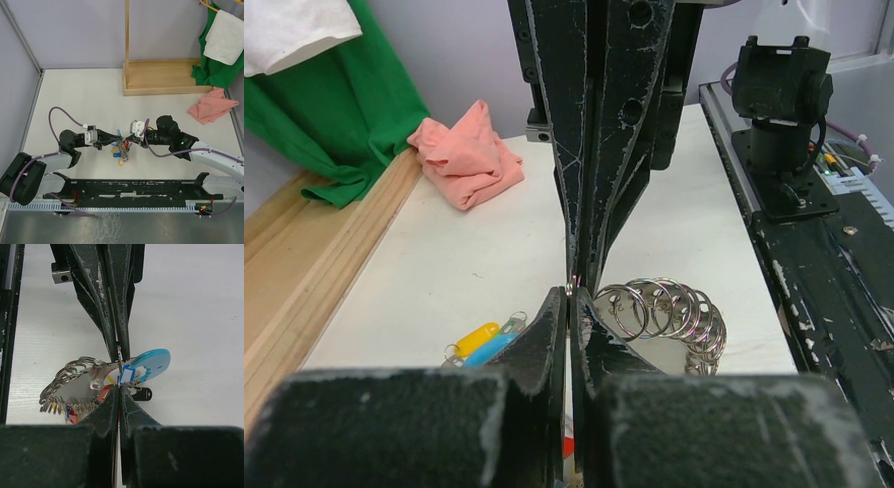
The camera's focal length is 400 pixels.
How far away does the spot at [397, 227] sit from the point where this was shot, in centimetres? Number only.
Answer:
59.1
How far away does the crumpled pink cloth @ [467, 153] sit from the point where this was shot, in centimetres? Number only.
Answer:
57.8
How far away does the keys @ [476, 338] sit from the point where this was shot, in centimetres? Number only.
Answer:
38.9
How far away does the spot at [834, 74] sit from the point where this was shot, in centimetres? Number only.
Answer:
63.3
